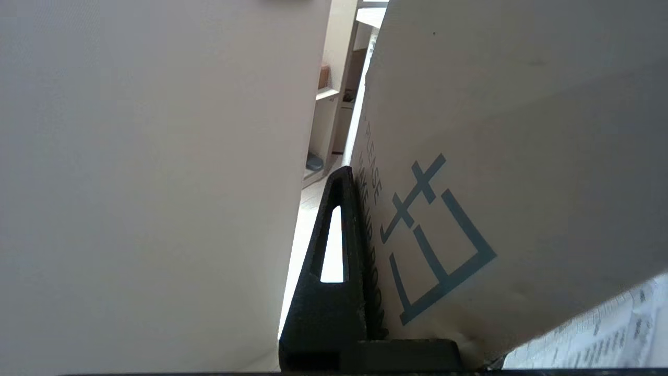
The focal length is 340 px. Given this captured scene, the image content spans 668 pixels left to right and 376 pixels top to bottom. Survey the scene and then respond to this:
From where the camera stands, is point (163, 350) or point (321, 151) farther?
point (321, 151)

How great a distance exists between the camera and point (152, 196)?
0.425 metres

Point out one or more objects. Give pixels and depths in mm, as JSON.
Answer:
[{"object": "door", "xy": [146, 182], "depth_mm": 408}]

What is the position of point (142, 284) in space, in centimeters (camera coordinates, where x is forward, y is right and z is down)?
(49.8, -28.6, 13.5)

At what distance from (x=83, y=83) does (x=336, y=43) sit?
103.6 cm

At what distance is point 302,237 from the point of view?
1271 mm

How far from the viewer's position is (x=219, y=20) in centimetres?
35.3

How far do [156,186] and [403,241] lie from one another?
418mm

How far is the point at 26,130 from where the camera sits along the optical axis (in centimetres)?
30.7

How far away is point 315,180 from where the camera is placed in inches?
60.23

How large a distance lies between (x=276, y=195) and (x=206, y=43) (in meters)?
0.267

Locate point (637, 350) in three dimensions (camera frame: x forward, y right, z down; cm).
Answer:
(24.3, 21.7, 11.2)

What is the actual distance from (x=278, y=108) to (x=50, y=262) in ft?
1.089

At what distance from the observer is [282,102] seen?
0.464 m

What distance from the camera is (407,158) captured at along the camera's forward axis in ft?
0.266

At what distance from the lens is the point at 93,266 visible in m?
0.429

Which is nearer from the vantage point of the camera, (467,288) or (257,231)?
(467,288)

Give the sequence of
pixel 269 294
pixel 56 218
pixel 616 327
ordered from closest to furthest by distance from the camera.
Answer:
1. pixel 616 327
2. pixel 56 218
3. pixel 269 294
